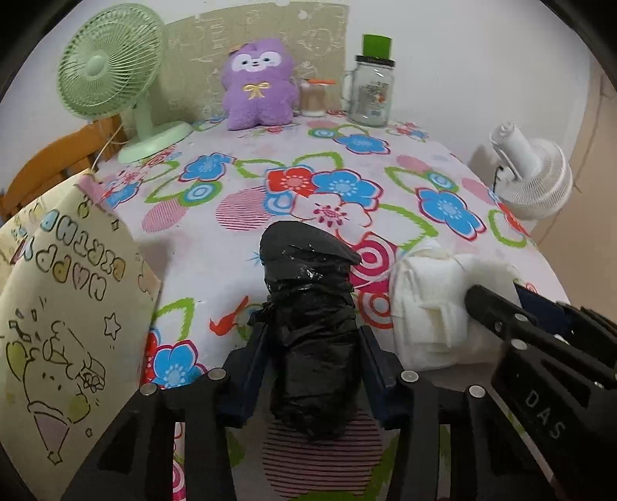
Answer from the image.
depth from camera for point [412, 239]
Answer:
about 7.0 in
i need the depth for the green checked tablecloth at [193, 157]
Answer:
no green checked tablecloth in this image
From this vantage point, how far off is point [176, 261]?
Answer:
about 6.3 in
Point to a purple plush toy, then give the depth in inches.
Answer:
[257, 85], 12.1 in
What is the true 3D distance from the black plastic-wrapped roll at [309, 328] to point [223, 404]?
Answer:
about 2.0 in
